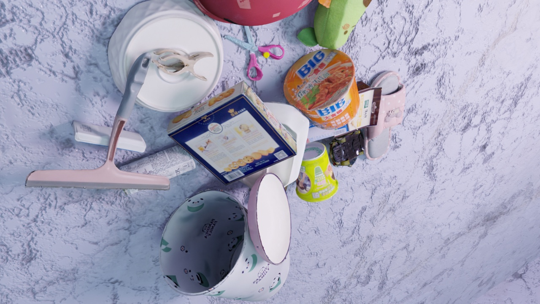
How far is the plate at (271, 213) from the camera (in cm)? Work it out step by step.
Edges: (269, 173), (268, 262)
Physical span across the view ≈ 18.9 cm
Apparent span = √((269 − 268)² + (262 − 173)²) = 89 px
Focal length ≈ 390 px
Distance = focal length × physical span ÷ apparent span = 390 × 18.9 ÷ 89 = 82.8 cm
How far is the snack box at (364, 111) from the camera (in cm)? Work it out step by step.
Edges: (367, 85), (361, 128)
Physical span across the view ≈ 10.4 cm
Apparent span = √((367 − 361)² + (128 − 85)²) = 43 px
Distance = focal length × physical span ÷ apparent span = 390 × 10.4 ÷ 43 = 94.3 cm
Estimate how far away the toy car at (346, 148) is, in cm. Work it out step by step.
Edges: (350, 132), (349, 167)
Physical span across the view ≈ 8.8 cm
Apparent span = √((350 − 349)² + (167 − 132)²) = 35 px
Distance = focal length × physical span ÷ apparent span = 390 × 8.8 ÷ 35 = 98.1 cm
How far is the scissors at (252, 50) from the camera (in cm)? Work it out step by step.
Edges: (227, 35), (255, 81)
Physical span across the view ≈ 10.6 cm
Apparent span = √((255 − 227)² + (81 − 35)²) = 54 px
Distance = focal length × physical span ÷ apparent span = 390 × 10.6 ÷ 54 = 76.6 cm
